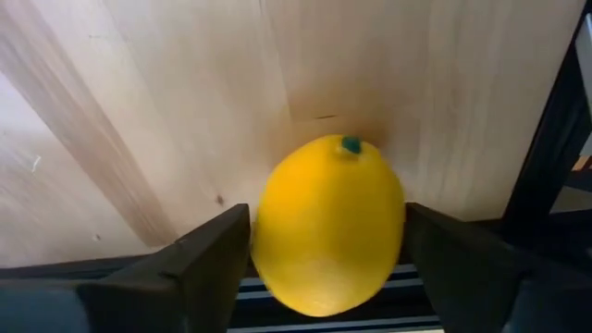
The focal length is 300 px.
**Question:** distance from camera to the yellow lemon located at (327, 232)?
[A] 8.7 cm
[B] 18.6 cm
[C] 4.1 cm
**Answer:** A

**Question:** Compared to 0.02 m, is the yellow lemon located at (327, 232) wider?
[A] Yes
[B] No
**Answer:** A

